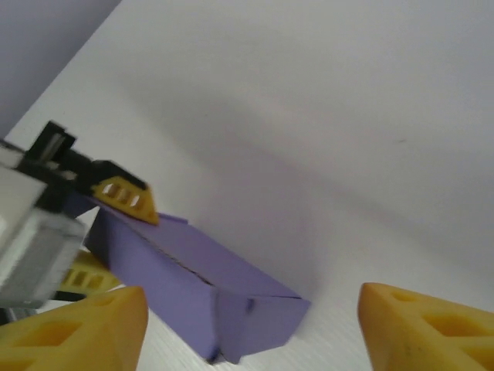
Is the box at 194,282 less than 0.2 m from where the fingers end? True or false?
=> true
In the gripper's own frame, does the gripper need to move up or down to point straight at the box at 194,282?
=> down
